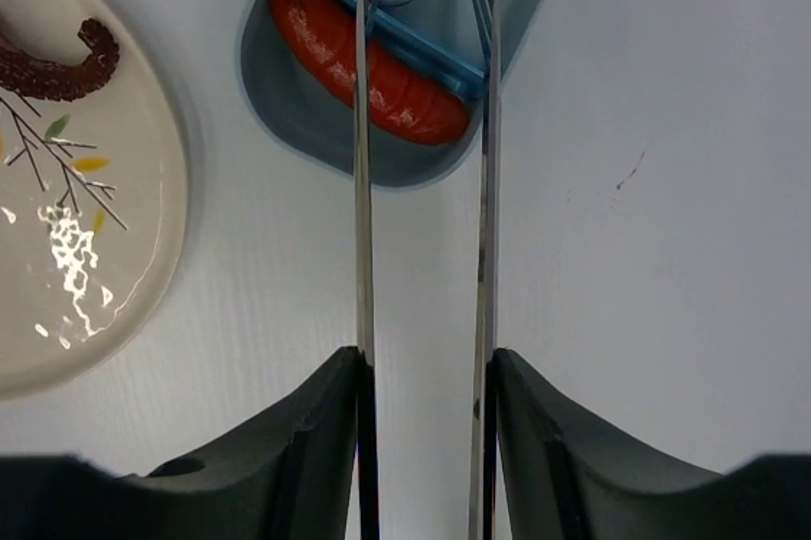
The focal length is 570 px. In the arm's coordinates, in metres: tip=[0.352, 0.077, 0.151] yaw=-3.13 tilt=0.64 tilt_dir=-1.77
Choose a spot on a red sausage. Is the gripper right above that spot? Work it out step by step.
Red sausage: pixel (409, 104)
Where the gripper would land: (386, 257)
Offset right in the image ~ 0.009 m
Offset up in the image ~ 0.072 m
Image right, in the arm's axes = (cos(yaw), sin(yaw)) = (cos(-3.13), sin(-3.13)) = (-1.000, -0.012)
Image up, in the arm's axes = (-sin(yaw), cos(yaw)) = (0.012, -1.000)
Move = offset right * image right + offset up * image up = 0.009 * (-1.000, -0.012) + 0.072 * (0.012, -1.000) = (-0.008, -0.072) m
Goal = tip + move = (0.352, 0.077) + (-0.008, -0.072) = (0.344, 0.005) m
Distance to move = sqrt((-0.008)**2 + (-0.072)**2) = 0.072 m
Lined up (within 0.02 m)? 0.072 >= 0.02, so no
